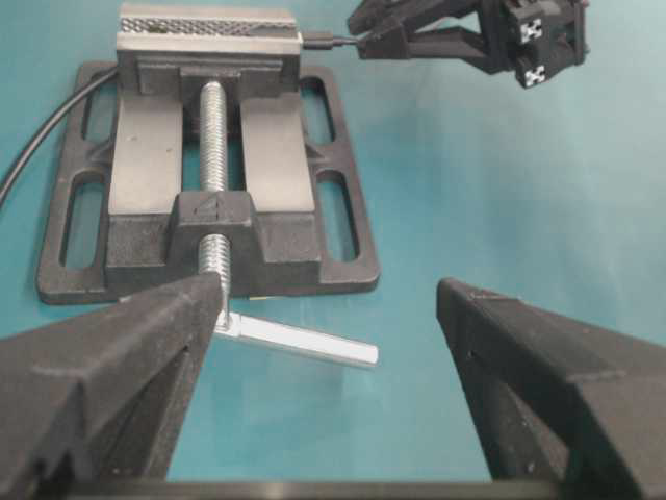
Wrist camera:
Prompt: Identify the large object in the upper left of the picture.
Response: It is a metal bench vise with a threaded screw.

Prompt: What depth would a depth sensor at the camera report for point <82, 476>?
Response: 3.5 inches

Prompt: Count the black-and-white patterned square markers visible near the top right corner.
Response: Two markers.

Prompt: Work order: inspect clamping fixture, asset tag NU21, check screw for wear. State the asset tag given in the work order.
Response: The asset tag is NU21.

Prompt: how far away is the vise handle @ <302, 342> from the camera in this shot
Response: 11.0 inches

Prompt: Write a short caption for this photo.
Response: A robot's gripper camera looks down on a workshop tool resting on a teal surface.

